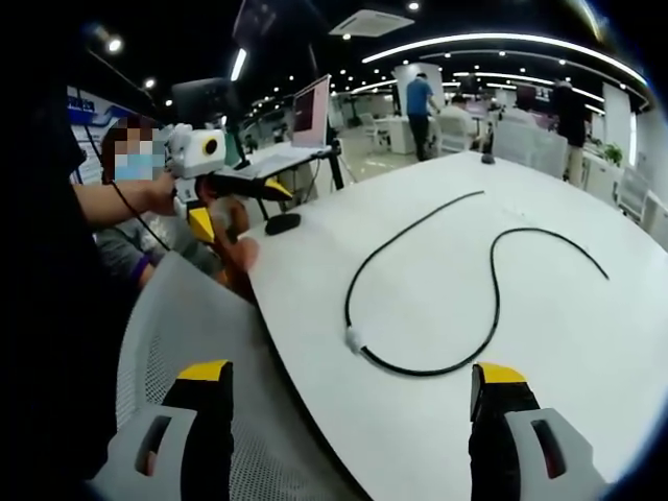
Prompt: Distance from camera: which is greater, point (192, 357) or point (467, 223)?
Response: Point (467, 223)

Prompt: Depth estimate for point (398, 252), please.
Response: 15.8 inches

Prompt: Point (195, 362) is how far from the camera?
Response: 7.7 inches

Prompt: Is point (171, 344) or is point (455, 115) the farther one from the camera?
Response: Point (455, 115)

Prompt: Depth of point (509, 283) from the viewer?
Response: 11.0 inches

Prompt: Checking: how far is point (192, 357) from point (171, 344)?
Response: 1.2 inches

